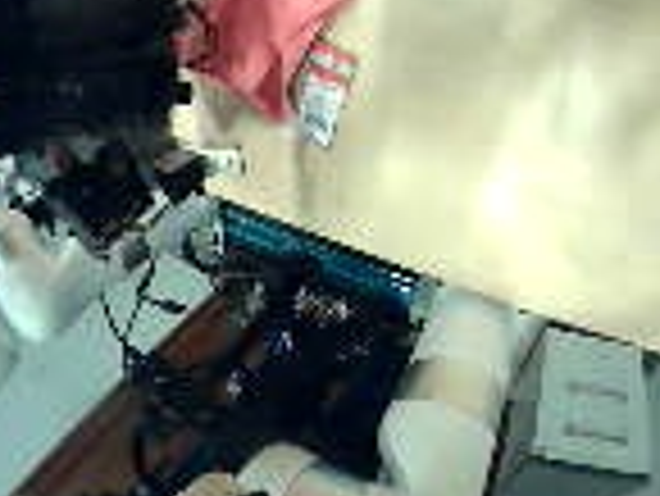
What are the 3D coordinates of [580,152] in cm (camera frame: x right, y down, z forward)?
(17.7, -6.5, 19.9)

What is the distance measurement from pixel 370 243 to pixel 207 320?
1.643 metres

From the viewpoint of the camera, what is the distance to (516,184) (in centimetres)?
23.8

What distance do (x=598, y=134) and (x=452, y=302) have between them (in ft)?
0.695

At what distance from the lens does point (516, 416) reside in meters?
1.132

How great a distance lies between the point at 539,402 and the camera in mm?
894

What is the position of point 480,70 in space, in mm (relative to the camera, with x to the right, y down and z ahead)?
(103, -122, 204)

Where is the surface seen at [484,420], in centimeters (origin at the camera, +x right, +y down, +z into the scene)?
(11.7, 13.8, 23.9)

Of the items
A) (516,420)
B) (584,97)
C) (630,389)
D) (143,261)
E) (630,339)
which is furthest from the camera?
(516,420)

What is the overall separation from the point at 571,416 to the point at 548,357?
224 millimetres

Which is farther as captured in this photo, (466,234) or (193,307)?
(193,307)

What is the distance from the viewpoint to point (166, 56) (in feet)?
0.590

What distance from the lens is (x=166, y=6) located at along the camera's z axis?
0.165 metres

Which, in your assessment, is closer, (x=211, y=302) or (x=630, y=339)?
(x=630, y=339)

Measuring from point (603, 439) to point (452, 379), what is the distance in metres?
0.953

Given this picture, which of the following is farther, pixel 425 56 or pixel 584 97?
pixel 425 56

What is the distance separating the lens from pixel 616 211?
20.5cm

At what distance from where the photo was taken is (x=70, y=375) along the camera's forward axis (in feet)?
4.674

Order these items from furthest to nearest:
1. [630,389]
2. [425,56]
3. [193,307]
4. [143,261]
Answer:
[193,307] > [630,389] > [143,261] > [425,56]

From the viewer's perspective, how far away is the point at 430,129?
24.9 centimetres

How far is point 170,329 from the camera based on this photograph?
1697 mm

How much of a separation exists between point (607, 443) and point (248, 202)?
113.6cm

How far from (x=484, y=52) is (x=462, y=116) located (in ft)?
0.164
